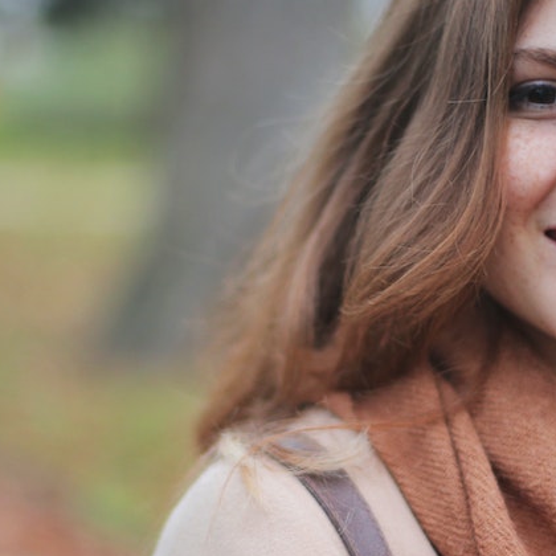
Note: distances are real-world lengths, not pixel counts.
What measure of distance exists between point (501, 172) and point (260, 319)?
0.54 meters

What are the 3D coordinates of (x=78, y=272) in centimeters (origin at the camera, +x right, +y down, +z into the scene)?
(-180, -5, 1254)

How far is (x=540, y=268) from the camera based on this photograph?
1.88 meters

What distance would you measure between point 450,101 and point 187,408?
638 centimetres

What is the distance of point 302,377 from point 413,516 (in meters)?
0.36

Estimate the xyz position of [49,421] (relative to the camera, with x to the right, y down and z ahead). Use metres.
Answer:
(-1.35, 0.86, 8.15)

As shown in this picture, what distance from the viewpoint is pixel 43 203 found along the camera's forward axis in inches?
644

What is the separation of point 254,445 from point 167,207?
7.50 m

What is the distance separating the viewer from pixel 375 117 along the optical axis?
7.00ft

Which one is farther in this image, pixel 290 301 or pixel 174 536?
pixel 290 301

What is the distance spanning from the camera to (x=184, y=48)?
9.35m

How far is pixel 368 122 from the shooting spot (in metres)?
2.16

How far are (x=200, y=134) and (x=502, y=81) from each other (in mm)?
7411

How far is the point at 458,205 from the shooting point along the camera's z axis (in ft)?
6.07

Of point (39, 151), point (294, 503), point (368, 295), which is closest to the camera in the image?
point (294, 503)

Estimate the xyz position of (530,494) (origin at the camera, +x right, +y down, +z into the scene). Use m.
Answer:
(0.33, 0.29, 1.77)

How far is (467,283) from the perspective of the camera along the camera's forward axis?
1872 millimetres

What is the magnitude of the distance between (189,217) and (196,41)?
3.84 ft

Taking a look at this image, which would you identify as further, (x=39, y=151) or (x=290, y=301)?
(x=39, y=151)

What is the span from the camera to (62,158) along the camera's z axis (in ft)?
67.3

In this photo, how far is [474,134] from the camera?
6.14 ft

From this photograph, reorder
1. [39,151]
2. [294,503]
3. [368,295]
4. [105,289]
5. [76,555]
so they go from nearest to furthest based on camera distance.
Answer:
[294,503], [368,295], [76,555], [105,289], [39,151]

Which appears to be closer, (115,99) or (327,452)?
(327,452)
